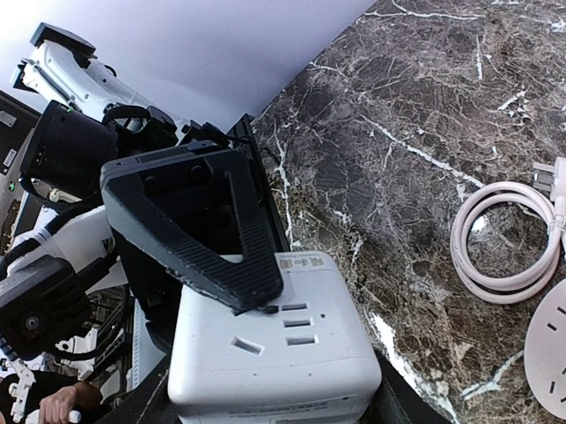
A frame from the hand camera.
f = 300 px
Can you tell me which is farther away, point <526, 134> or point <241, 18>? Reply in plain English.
Point <241, 18> is the more distant one.
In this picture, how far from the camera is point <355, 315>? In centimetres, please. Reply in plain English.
Roughly 8.7cm.
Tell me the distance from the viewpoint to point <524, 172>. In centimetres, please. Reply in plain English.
Estimated at 20.5cm.
